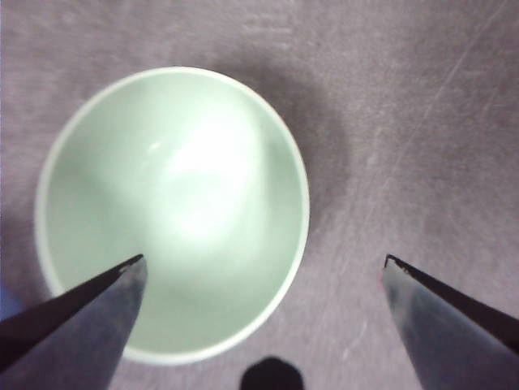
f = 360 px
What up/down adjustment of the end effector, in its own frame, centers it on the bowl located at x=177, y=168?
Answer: up by 0.2 inches
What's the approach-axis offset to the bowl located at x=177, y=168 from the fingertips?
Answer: around 3.9 inches
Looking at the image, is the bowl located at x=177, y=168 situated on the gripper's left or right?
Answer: left
